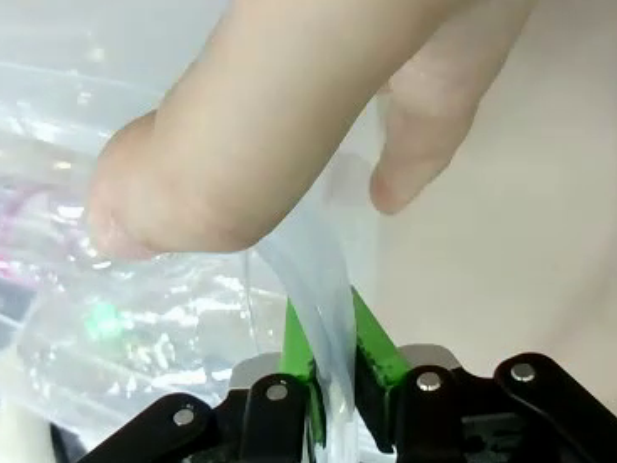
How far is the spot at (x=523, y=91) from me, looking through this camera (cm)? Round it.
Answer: 37
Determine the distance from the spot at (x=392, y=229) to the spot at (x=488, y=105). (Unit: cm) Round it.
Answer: 14
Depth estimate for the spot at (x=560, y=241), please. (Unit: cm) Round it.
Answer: 44
